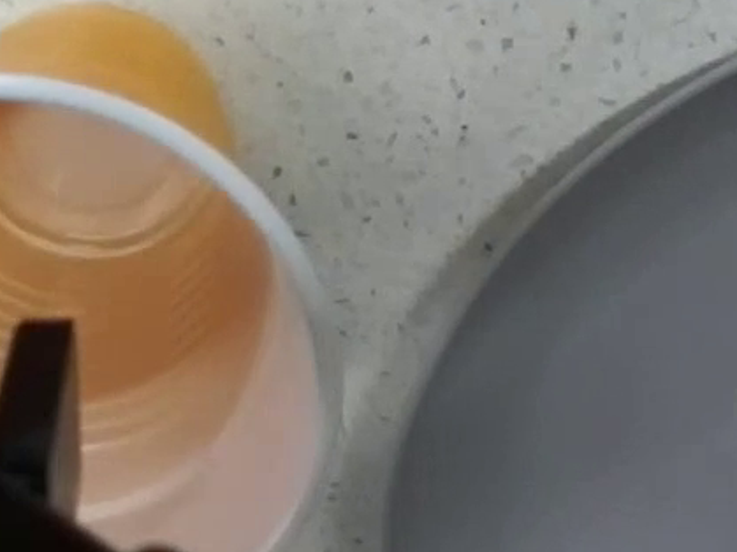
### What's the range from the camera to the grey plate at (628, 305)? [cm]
30.5 centimetres

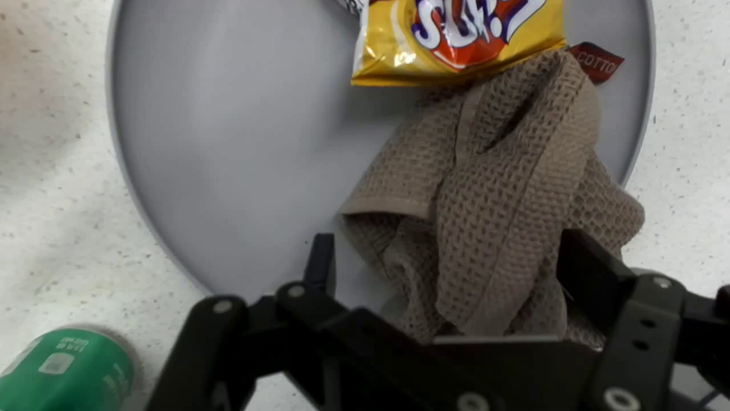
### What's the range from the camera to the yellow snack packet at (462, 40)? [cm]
16.4 centimetres

